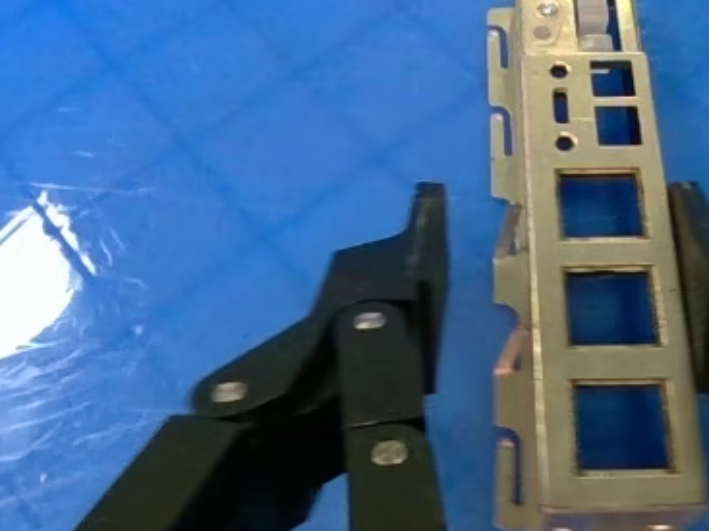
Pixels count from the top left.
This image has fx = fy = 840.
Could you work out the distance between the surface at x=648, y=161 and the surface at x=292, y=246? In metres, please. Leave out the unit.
0.075
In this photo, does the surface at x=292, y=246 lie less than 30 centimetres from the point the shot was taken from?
yes
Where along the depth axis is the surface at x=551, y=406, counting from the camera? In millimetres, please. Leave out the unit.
139
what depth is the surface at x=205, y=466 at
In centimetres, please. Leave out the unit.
10.0
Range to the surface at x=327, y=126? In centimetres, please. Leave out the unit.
19.4
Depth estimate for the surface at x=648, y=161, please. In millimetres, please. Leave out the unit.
158
